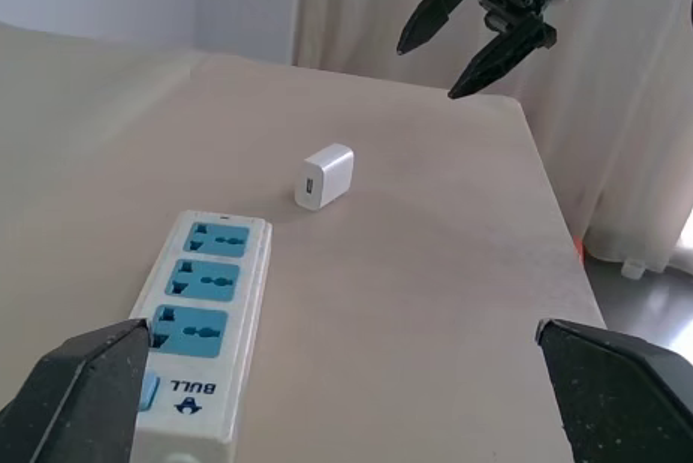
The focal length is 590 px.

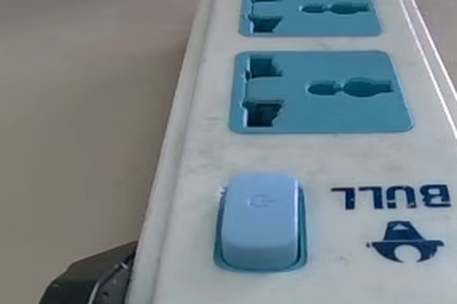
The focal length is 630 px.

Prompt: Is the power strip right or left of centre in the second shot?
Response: right

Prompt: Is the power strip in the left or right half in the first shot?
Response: left

